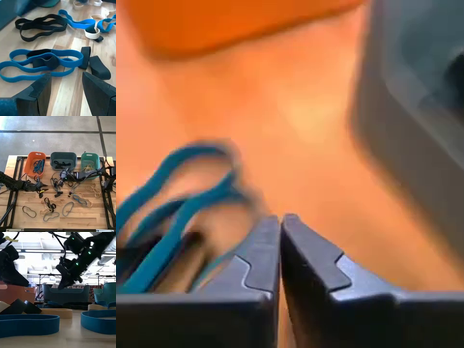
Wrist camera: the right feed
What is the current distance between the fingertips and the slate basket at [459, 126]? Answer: approximately 184 mm
